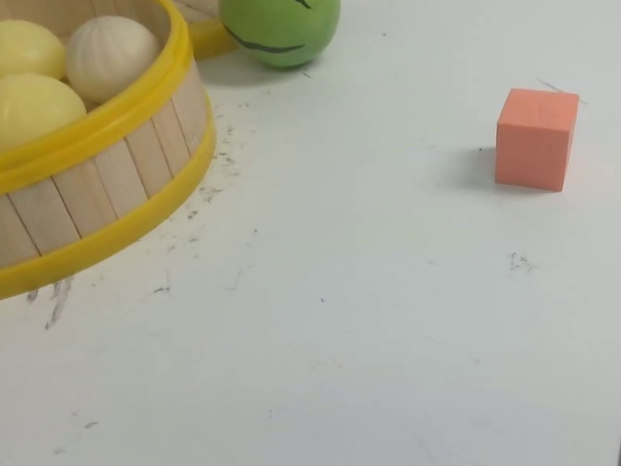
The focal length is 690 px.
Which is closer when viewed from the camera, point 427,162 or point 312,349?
point 312,349

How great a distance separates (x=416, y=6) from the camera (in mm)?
511

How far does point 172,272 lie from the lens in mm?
336

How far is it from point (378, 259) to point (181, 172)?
0.116 metres

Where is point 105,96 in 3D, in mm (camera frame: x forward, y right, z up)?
(390, -108, 72)

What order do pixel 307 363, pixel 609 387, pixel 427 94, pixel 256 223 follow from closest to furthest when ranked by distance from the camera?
pixel 609 387, pixel 307 363, pixel 256 223, pixel 427 94

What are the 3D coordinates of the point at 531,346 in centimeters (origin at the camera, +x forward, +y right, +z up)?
(27.0, 8.8, -4.6)

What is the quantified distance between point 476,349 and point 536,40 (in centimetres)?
26.2

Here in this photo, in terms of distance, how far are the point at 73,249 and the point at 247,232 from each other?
7.9 centimetres

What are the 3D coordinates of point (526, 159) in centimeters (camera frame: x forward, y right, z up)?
(33.2, 10.5, 3.6)

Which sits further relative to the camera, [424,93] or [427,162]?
[424,93]

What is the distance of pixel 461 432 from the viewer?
0.247m

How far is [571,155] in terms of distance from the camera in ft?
1.165

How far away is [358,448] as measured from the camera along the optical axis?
0.250 metres

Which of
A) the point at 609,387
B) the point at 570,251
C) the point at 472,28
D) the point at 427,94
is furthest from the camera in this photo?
the point at 472,28

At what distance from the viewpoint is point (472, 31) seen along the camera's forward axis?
0.471m

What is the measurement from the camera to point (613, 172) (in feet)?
1.119

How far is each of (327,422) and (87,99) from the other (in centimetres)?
23.5

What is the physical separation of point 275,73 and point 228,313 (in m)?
0.206

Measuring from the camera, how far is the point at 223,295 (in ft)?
1.046

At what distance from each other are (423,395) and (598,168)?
164 mm

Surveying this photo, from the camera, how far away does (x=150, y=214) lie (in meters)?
0.359

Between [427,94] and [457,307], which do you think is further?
[427,94]
